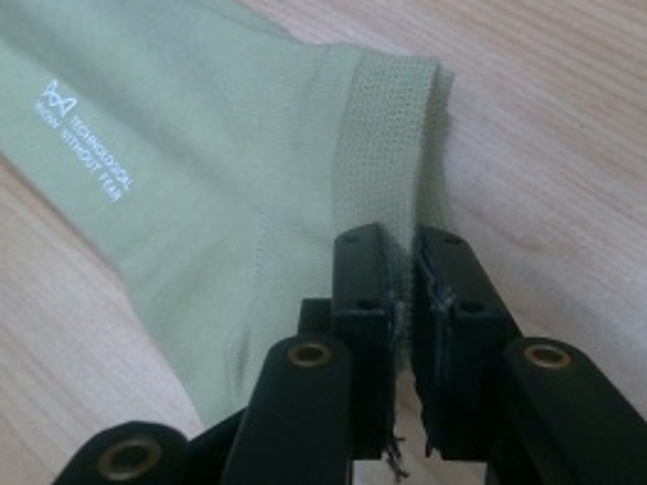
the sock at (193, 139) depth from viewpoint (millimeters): 134
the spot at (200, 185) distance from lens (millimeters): 134
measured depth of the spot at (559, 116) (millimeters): 140
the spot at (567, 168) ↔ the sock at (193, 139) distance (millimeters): 96
